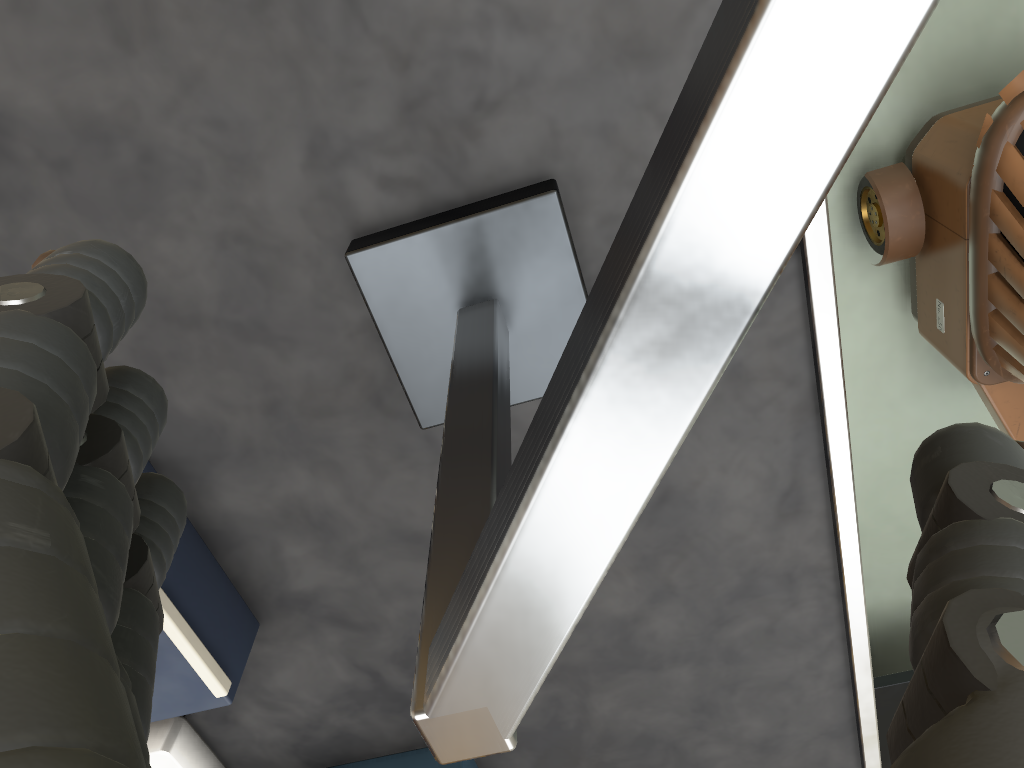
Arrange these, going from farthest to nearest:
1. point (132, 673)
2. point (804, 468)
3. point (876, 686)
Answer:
point (876, 686)
point (804, 468)
point (132, 673)

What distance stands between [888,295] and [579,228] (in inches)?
44.58

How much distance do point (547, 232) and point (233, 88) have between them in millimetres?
147

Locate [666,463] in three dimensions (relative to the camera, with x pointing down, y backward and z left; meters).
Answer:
(0.014, -0.132, -0.027)

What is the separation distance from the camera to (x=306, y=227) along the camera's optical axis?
0.35 m

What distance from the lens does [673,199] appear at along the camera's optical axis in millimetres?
109

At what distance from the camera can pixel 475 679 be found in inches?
6.31

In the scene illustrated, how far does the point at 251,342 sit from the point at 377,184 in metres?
0.11

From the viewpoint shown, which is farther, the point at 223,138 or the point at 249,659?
the point at 249,659

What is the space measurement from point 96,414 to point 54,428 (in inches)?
1.54

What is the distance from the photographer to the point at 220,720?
1.743ft

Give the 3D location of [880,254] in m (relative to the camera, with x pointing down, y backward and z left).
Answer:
(-0.201, -1.176, -0.573)

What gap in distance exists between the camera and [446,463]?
246 millimetres

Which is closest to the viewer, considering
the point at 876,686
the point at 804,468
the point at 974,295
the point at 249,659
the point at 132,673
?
the point at 132,673

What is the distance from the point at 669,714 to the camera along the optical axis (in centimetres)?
53.4

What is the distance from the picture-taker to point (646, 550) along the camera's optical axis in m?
0.46

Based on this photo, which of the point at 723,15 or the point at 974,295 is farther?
the point at 974,295

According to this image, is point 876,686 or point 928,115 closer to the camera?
point 928,115

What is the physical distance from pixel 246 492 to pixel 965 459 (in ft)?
1.26

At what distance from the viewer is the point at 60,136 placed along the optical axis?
0.33 metres

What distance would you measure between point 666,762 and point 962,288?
0.82m

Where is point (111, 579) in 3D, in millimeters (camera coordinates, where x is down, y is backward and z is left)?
(24, -94, 50)

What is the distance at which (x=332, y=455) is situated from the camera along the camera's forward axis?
1.370 ft
